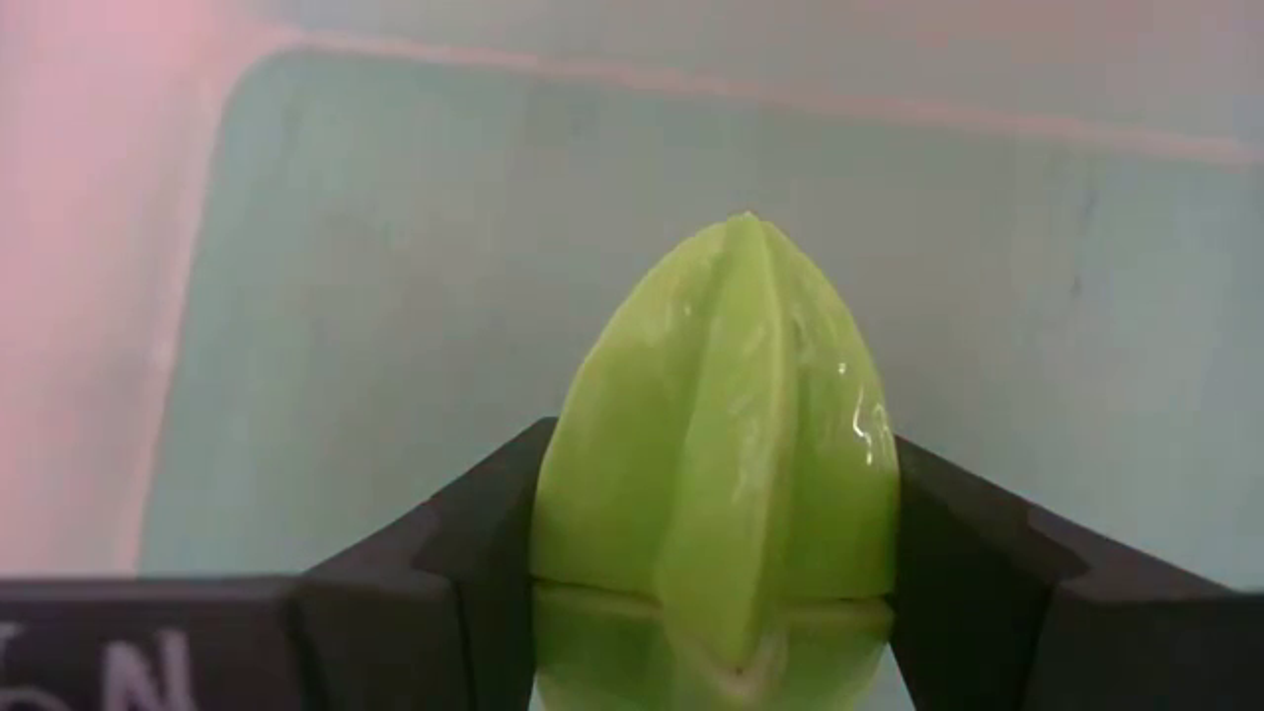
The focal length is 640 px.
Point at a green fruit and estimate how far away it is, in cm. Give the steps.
Pixel: (717, 502)
Edges: (557, 428), (897, 482)
Apparent size = √((897 - 557)² + (482 - 428)²) = 344 px
Actual size ≈ 4.5 cm
Depth = focal length · actual size / apparent size = 640 · 4.5 / 344 = 8.4 cm
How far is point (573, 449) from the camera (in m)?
0.084
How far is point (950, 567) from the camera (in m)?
0.070
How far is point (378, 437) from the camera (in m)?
0.135
